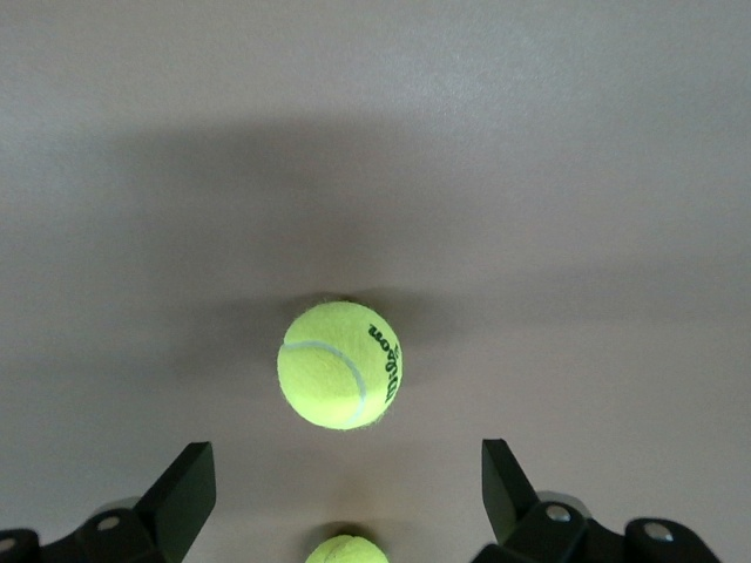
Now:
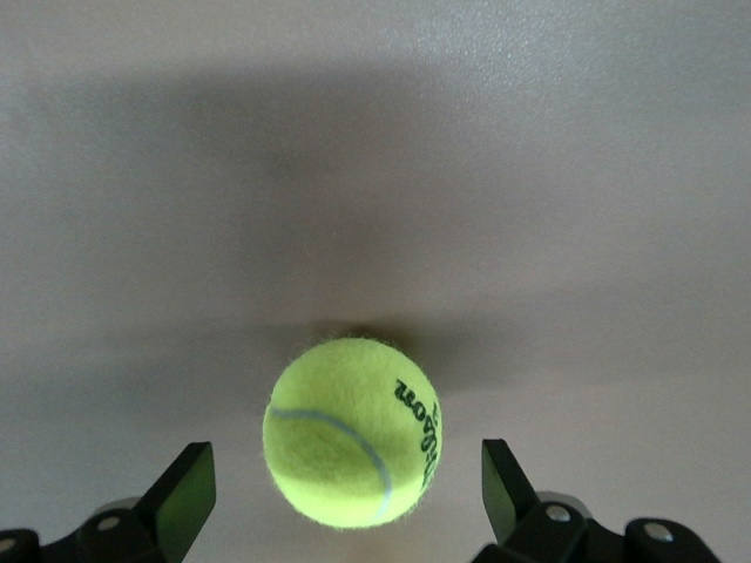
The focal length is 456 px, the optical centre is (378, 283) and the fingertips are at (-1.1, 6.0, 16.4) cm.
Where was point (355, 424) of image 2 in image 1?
[341, 348]
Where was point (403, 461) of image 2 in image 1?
[373, 374]
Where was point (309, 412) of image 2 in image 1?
[311, 342]
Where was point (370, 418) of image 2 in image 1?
[351, 345]
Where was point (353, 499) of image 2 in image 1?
[340, 398]
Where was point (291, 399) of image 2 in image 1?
[299, 335]
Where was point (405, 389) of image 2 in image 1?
[375, 330]
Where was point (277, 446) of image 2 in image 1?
[288, 367]
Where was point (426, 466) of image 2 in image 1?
[389, 383]
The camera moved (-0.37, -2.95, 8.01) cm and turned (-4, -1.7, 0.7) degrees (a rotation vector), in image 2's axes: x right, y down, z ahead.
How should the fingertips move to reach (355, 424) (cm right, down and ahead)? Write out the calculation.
Same point in image 1: (341, 348)
Lens distortion: small
Without the rotation = (341, 348) rotated by (4, 1.7, -0.7) degrees = (355, 316)
Shift in y = 316 - 424 = -108 px
Pixels from centre = 316 - 283 = 33 px
Depth = (focal length * move down - pixels from centre * move ahead) / shift = (456 * (-2.95) - 33 * 8.01) / (-108) = (-1345.2 - 264.33) / (-108) = -1609.53 / (-108) = 14.9 cm
Right of the camera = (x - centre x) * depth / focal length = (355 - 378) * 14.9 / 456 = -0.8 cm
Down from the camera = (y - centre y) * depth / focal length = (424 - 283) * 14.9 / 456 = 4.6 cm
From the fingertips = (right, down, depth) - fingertips = (-0.8, 4.6, 14.9) - (-1.1, 6.0, 16.4) = (0.3, -1.4, -1.5) cm
If I closed now, would that point be between the fingertips? maybe
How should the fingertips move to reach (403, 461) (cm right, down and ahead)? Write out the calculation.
Same point in image 1: (373, 374)
Lens distortion: small
Without the rotation = (373, 374) rotated by (4, 1.7, -0.7) degrees = (387, 341)
Shift in y = 341 - 461 = -120 px
Pixels from centre = 341 - 283 = 58 px
Depth = (focal length * move down - pixels from centre * move ahead) / shift = (456 * (-2.95) - 58 * 8.01) / (-120) = (-1345.2 - 464.58) / (-120) = -1809.78 / (-120) = 15.1 cm
Right of the camera = (x - centre x) * depth / focal length = (403 - 378) * 15.1 / 456 = 0.8 cm
Down from the camera = (y - centre y) * depth / focal length = (461 - 283) * 15.1 / 456 = 5.9 cm
From the fingertips = (right, down, depth) - fingertips = (0.8, 5.9, 15.1) - (-1.1, 6.0, 16.4) = (1.9, -0.1, -1.3) cm
If I closed now, would that point be between the fingertips? yes
